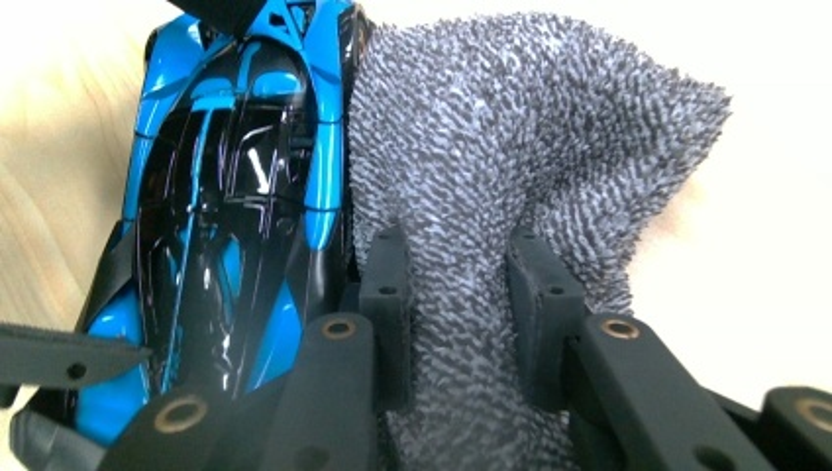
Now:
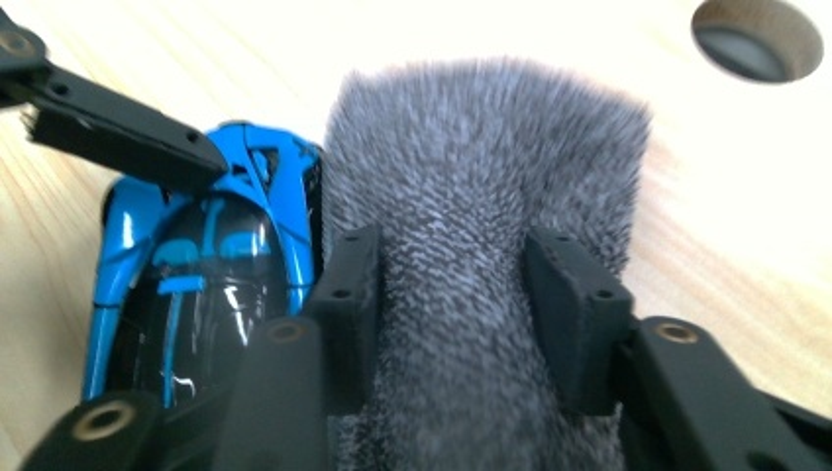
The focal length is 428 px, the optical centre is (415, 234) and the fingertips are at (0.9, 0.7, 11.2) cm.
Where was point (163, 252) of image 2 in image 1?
[199, 88]
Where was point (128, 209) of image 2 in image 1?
[169, 50]
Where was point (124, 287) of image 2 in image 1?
[160, 121]
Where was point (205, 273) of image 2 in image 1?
[236, 98]
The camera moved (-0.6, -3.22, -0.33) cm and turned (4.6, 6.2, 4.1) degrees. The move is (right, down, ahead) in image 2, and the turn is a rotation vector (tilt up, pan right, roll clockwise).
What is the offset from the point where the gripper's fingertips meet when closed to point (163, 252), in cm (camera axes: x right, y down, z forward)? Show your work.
In image 1: (199, 88)
Lens distortion: small
With the camera's turn undone = (199, 88) rotated by (-4.6, -6.2, -4.1) degrees = (134, 135)
Disparity in y = 135 - 252 = -117 px
Pixels from centre = 135 - 234 = -99 px
Depth = (focal length · move down - pixels from centre · move ahead) / disparity = (428 · (-3.22) - (-99) · (-0.33)) / (-117) = (-1378.16 - 32.67) / (-117) = -1410.83 / (-117) = 12.1 cm
Right of the camera = (x - centre x) · depth / focal length = (163 - 415) · 12.1 / 428 = -7.1 cm
Down from the camera = (y - centre y) · depth / focal length = (252 - 234) · 12.1 / 428 = 0.5 cm
From the fingertips = (right, down, depth) - fingertips = (-7.1, 0.5, 12.1) - (0.9, 0.7, 11.2) = (-8.0, -0.2, 0.9) cm
Between the fingers? no
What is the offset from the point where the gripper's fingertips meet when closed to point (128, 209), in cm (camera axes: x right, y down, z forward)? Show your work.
In image 1: (169, 50)
Lens distortion: small
With the camera's turn undone = (169, 50) rotated by (-4.6, -6.2, -4.1) degrees = (100, 98)
Disparity in y = 98 - 209 = -111 px
Pixels from centre = 98 - 234 = -136 px
Depth = (focal length · move down - pixels from centre · move ahead) / disparity = (428 · (-3.22) - (-136) · (-0.33)) / (-111) = (-1378.16 - 44.88) / (-111) = -1423.04 / (-111) = 12.8 cm
Right of the camera = (x - centre x) · depth / focal length = (128 - 415) · 12.8 / 428 = -8.6 cm
Down from the camera = (y - centre y) · depth / focal length = (209 - 234) · 12.8 / 428 = -0.7 cm
From the fingertips = (right, down, depth) - fingertips = (-8.6, -0.7, 12.8) - (0.9, 0.7, 11.2) = (-9.5, -1.4, 1.6) cm
Between the fingers? no
